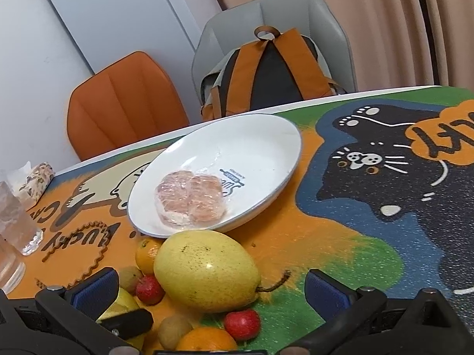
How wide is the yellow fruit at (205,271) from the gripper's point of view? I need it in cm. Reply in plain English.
Looks like 7.7 cm.
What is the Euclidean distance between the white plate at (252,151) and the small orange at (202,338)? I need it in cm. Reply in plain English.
Somewhere around 24.5 cm.
